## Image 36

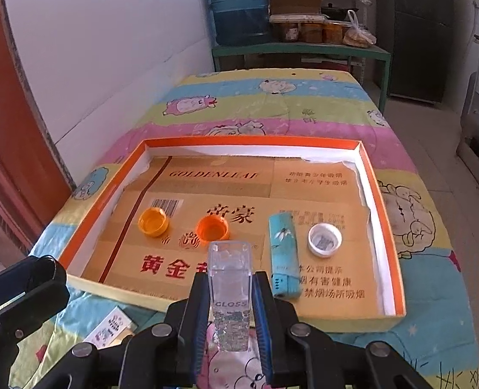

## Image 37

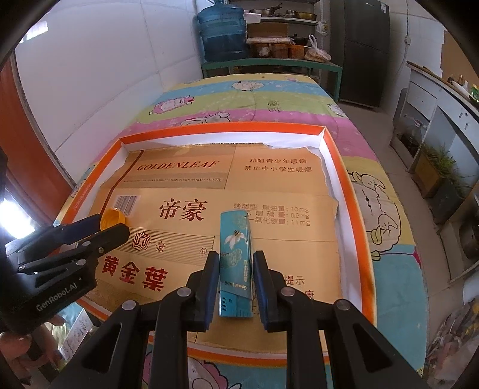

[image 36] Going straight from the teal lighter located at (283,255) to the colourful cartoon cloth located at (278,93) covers 16.9in.
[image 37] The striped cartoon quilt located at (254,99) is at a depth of 13.3in.
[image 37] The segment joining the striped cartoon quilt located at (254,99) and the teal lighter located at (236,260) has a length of 13.6in.
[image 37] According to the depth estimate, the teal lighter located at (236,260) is 4.9in from the camera.
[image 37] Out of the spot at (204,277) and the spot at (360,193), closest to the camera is the spot at (204,277).
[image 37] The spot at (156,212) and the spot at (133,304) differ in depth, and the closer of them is the spot at (133,304).
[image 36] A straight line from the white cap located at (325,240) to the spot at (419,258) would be 4.0in long.
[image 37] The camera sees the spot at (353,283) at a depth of 4.2in.
